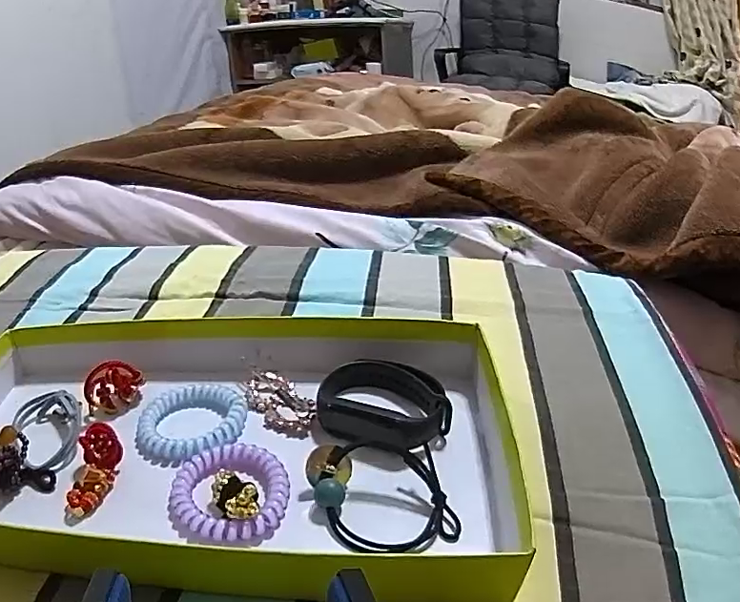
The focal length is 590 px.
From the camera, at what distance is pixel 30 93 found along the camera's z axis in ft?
4.693

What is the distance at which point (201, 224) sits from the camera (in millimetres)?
646

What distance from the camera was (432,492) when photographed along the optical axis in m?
0.234

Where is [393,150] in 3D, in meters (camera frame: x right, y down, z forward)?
(0.040, -0.214, 0.819)

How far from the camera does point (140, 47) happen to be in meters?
1.868

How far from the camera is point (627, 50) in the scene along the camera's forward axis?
225.9cm

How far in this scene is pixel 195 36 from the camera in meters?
2.183

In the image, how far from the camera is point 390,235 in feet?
1.977

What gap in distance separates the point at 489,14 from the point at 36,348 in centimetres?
249.7

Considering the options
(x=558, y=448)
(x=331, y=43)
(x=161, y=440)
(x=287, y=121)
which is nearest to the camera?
(x=161, y=440)

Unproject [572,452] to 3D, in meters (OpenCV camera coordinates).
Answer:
(0.102, 0.068, 0.272)

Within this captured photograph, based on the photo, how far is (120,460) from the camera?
9.86 inches

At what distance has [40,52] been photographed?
1.441 metres

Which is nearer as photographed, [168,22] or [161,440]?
[161,440]

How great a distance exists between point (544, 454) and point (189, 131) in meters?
0.760

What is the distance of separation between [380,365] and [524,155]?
0.543m

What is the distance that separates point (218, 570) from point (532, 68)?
2498 millimetres

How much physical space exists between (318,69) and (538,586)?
2484mm

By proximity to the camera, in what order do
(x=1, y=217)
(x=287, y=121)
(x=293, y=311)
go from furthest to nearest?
(x=287, y=121) > (x=1, y=217) > (x=293, y=311)

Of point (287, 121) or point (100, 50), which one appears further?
point (100, 50)

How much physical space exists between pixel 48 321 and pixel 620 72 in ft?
8.534

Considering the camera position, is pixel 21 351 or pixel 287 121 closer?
pixel 21 351

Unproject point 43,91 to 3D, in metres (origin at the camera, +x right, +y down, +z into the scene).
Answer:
(-0.899, -0.677, 1.475)
